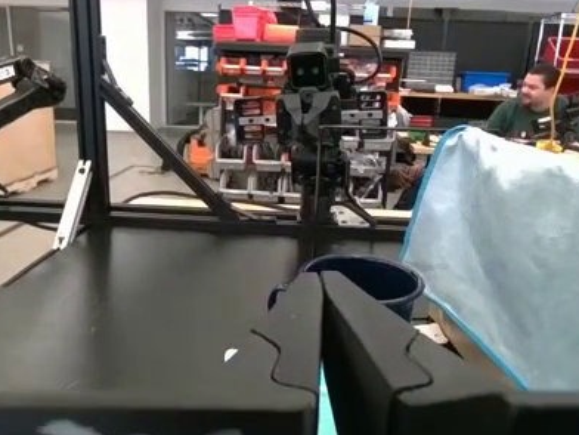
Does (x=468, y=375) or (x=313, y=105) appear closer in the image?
(x=468, y=375)

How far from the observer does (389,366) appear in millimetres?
64

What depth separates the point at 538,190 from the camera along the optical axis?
1.028 feet

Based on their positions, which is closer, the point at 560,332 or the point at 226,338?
the point at 560,332

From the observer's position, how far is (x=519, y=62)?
411.4cm

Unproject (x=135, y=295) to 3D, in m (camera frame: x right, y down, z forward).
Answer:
(-0.174, 0.087, 0.531)

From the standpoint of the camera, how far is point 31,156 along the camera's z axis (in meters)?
3.472

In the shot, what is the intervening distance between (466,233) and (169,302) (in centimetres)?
31.3

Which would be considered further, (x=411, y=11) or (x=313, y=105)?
(x=411, y=11)

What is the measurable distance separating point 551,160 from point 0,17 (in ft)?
16.953

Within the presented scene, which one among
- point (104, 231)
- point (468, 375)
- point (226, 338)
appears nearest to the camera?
point (468, 375)

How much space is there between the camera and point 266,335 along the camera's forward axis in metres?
0.073

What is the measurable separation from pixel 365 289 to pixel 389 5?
438.2 centimetres

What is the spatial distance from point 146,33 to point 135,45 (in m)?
0.154

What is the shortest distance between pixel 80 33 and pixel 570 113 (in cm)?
287.9

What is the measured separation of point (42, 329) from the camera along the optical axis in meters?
0.454

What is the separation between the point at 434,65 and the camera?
3934 millimetres

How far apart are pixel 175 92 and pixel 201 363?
4458mm

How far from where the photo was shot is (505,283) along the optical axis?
1.143ft

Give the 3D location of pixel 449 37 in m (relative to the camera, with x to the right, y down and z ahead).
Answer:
(1.375, -1.546, 4.117)

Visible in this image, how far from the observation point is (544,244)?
0.303 metres

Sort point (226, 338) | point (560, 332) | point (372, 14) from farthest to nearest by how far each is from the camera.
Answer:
point (372, 14), point (226, 338), point (560, 332)

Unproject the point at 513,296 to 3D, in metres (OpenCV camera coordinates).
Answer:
(0.155, 0.055, 0.337)
